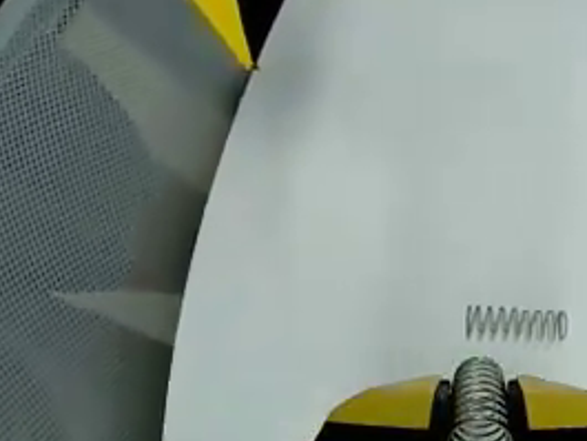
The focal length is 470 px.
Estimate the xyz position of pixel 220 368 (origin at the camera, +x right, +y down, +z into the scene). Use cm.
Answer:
(-4.8, 8.6, 26.9)

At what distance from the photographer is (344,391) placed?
240 millimetres

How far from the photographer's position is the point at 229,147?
322mm

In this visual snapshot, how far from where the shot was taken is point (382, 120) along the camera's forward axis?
0.29 meters

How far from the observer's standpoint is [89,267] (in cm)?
31.9

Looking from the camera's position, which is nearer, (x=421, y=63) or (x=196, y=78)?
(x=421, y=63)

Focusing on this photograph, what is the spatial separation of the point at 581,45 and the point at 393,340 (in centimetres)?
23.2

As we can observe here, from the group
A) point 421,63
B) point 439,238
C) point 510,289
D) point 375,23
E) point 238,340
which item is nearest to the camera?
point 510,289

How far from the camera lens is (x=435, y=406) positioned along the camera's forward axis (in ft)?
0.32

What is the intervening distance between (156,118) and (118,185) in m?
0.05

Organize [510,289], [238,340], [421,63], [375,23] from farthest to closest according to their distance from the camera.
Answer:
1. [375,23]
2. [421,63]
3. [238,340]
4. [510,289]

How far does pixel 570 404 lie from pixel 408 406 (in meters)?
0.04

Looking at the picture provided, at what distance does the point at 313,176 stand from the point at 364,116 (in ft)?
0.17

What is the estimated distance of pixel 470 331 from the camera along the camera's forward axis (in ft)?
0.74

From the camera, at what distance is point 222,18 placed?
179 millimetres

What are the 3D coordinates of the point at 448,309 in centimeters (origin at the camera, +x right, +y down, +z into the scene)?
(7.9, 4.8, 23.4)

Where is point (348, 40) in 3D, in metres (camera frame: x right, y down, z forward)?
(0.035, -0.128, 0.321)

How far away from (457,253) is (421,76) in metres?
0.12

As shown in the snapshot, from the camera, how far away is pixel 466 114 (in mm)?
269

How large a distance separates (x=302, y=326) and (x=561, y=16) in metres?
0.27

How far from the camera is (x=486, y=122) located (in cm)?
26.2

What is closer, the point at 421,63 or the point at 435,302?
the point at 435,302

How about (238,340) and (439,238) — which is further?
(238,340)
